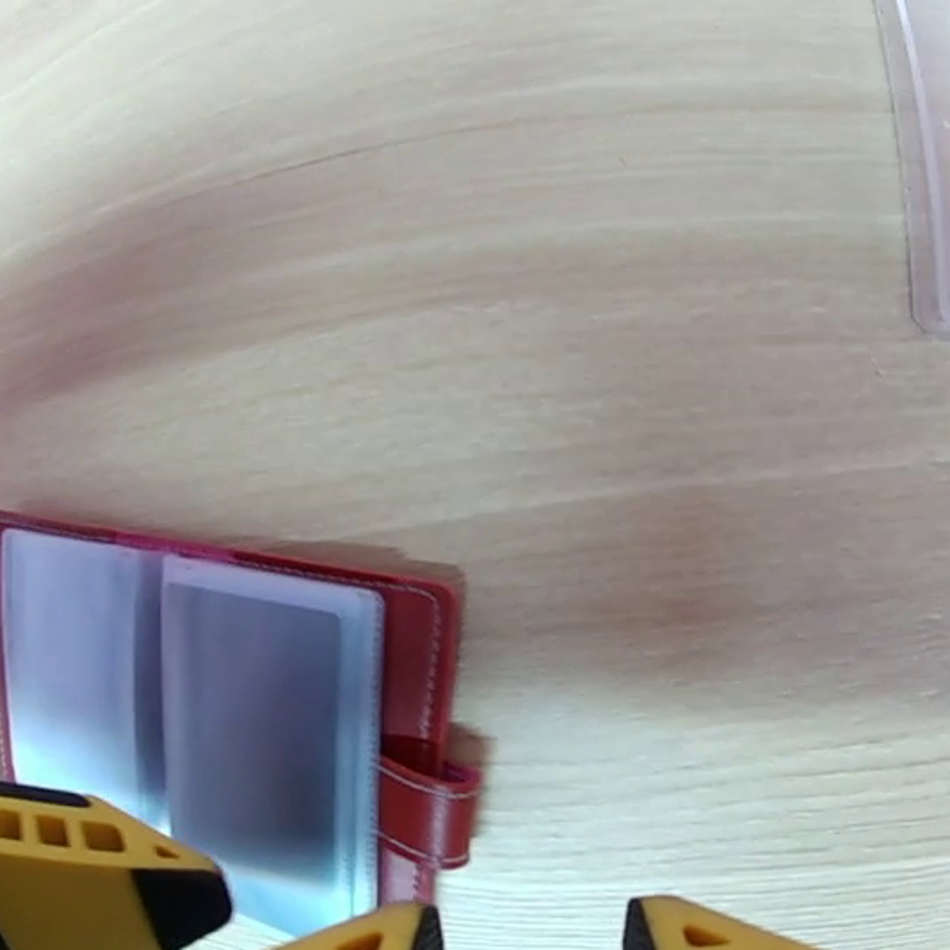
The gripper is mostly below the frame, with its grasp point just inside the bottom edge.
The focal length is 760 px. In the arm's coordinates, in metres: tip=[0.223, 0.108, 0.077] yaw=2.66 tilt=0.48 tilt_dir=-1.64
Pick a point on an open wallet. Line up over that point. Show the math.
Open wallet: at (418, 660)
Spot straight below the gripper: (603, 767)
Offset right in the image ≈ -0.039 m
Offset up in the image ≈ 0.023 m
Image right, in the arm's axes = (cos(yaw), sin(yaw)) = (cos(2.66), sin(2.66)) = (-0.886, 0.463)
Image up, in the arm's axes = (-sin(yaw), cos(yaw)) = (-0.463, -0.886)
Move = offset right × image right + offset up × image up = -0.039 × (-0.886, 0.463) + 0.023 × (-0.463, -0.886) = (0.024, -0.038) m
New position = tip + move = (0.223, 0.108) + (0.024, -0.038) = (0.247, 0.070) m
Length of the move = √(0.024² + (-0.038)²) = 0.045 m
Lined up to begin with (within 0.02 m)? 0.045 ≥ 0.02, so no
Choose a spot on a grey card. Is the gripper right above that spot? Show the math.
Grey card: at (257, 732)
Spot straight below the gripper: (603, 767)
Offset right in the image ≈ -0.078 m
Offset up in the image ≈ 0.005 m
Image right, in the arm's axes = (cos(yaw), sin(yaw)) = (cos(2.66), sin(2.66)) = (-0.886, 0.463)
Image up, in the arm's axes = (-sin(yaw), cos(yaw)) = (-0.463, -0.886)
Move = offset right × image right + offset up × image up = -0.078 × (-0.886, 0.463) + 0.005 × (-0.463, -0.886) = (0.067, -0.041) m
New position = tip + move = (0.223, 0.108) + (0.067, -0.041) = (0.290, 0.067) m
Length of the move = √(0.067² + (-0.041)²) = 0.079 m
Lined up (within 0.02 m)? 0.079 ≥ 0.02, so no
